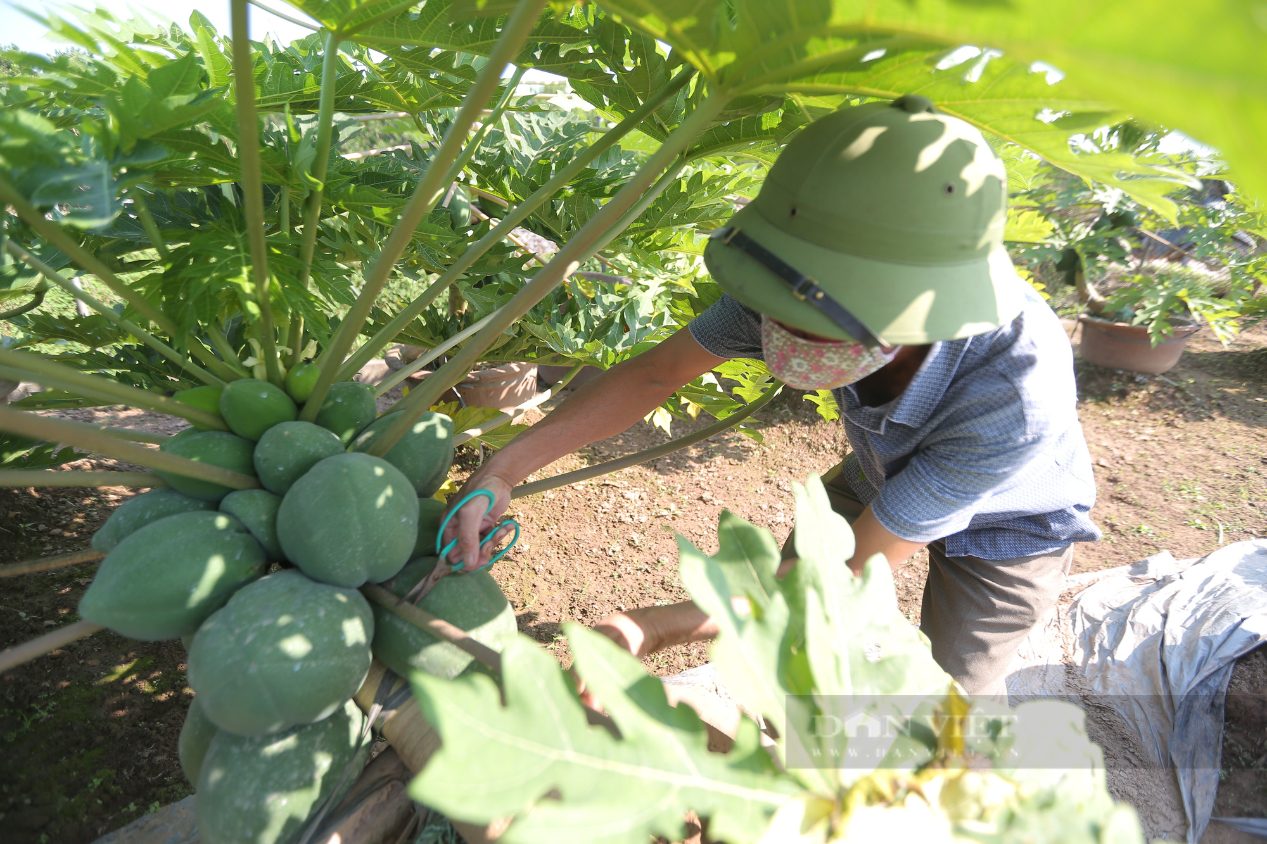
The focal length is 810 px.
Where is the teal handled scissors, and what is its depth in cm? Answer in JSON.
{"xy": [446, 549], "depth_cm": 78.8}
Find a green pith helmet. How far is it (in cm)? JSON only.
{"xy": [879, 227], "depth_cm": 70.3}
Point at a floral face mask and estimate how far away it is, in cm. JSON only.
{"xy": [817, 359], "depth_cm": 81.7}
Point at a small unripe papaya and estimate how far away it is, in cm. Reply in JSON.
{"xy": [171, 575], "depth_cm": 67.6}
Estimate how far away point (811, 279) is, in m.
0.727
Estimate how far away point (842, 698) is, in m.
0.537
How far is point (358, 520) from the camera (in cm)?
71.6
